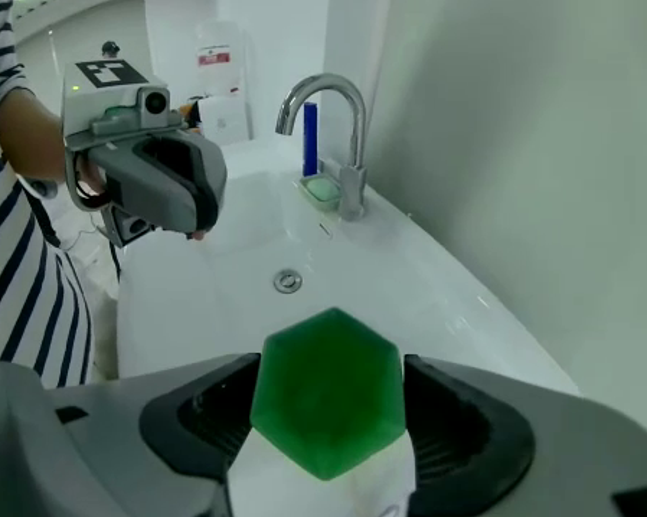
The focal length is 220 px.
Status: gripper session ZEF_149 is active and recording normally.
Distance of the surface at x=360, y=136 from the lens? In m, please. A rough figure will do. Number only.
0.32
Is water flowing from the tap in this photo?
No, it is not.
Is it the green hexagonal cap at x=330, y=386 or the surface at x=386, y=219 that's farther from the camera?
surface at x=386, y=219
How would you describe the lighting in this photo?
The scene is brightly lit, with strong highlights on the white surfaces.
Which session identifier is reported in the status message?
ZEF_149
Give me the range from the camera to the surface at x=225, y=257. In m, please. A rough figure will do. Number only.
0.53
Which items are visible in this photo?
The photo shows a white sink with a chrome faucet and drain, a green hexagonal object between gripper jaws, a pale green item in a small dish, an upright blue object, and a person in a striped garment with another handheld device.
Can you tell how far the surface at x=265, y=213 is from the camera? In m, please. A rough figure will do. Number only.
0.61
